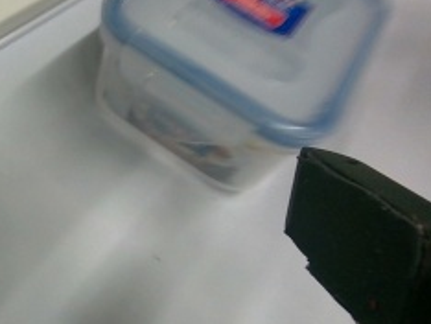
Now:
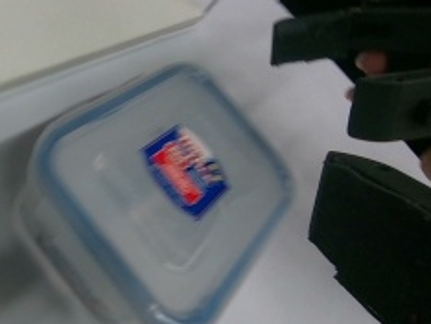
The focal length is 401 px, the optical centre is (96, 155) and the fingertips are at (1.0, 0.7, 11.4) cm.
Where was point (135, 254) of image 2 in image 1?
[234, 77]
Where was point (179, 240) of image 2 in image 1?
[276, 58]
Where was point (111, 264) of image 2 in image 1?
[212, 88]
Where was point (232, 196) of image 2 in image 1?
[320, 13]
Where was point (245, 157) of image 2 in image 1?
out of view
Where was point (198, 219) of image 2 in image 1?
[288, 38]
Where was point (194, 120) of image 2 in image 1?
out of view
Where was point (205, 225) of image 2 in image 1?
[299, 42]
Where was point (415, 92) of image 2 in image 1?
out of view
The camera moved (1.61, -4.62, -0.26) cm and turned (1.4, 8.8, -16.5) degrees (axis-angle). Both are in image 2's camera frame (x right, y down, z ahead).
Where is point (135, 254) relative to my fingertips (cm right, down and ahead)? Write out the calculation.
Same point in image 1: (234, 77)
Lens distortion: small
Without the rotation = (234, 77) rotated by (-1.4, -8.8, 16.5) degrees = (183, 122)
Parallax in y = 122 − 254 = -132 px
Pixels from centre = 122 − 155 = -33 px
Depth = (focal length × move down − pixels from centre × move ahead) ÷ parallax = (401 × (-4.62) − (-33) × (-0.26)) ÷ (-132) = (-1852.62 − 8.58) ÷ (-132) = -1861.2 ÷ (-132) = 14.1 cm
Right of the camera = (x − centre x) × depth ÷ focal length = (135 − 96) × 14.1 ÷ 401 = 1.4 cm
Down from the camera = (y − centre y) × depth ÷ focal length = (254 − 155) × 14.1 ÷ 401 = 3.5 cm
From the fingertips = (right, down, depth) − fingertips = (1.4, 3.5, 14.1) − (1.0, 0.7, 11.4) = (0.4, 2.8, 2.7) cm
If I closed now, would that point be between the fingertips? no
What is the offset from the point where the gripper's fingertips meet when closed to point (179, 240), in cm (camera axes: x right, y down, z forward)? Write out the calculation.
Same point in image 1: (276, 58)
Lens distortion: small
Without the rotation = (276, 58) rotated by (-1.4, -8.8, 16.5) degrees = (224, 117)
Parallax in y = 117 − 240 = -123 px
Pixels from centre = 117 − 155 = -38 px
Depth = (focal length × move down − pixels from centre × move ahead) ÷ parallax = (401 × (-4.62) − (-38) × (-0.26)) ÷ (-123) = (-1852.62 − 9.88) ÷ (-123) = -1862.5 ÷ (-123) = 15.1 cm
Right of the camera = (x − centre x) × depth ÷ focal length = (179 − 96) × 15.1 ÷ 401 = 3.1 cm
Down from the camera = (y − centre y) × depth ÷ focal length = (240 − 155) × 15.1 ÷ 401 = 3.2 cm
From the fingertips = (right, down, depth) − fingertips = (3.1, 3.2, 15.1) − (1.0, 0.7, 11.4) = (2.1, 2.5, 3.7) cm
If I closed now, would that point be between the fingertips? no
